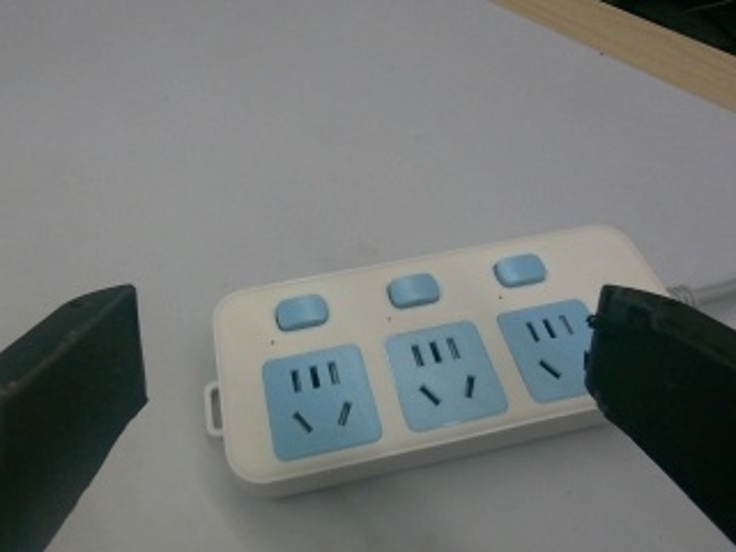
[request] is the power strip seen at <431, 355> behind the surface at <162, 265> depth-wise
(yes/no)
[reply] no
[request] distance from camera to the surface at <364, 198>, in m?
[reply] 0.251 meters
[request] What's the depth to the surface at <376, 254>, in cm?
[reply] 23.2 centimeters
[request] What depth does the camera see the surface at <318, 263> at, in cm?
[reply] 22.8 centimeters
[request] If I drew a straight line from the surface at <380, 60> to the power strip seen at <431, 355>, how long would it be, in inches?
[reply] 8.6 inches
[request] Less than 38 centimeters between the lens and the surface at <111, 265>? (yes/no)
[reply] yes
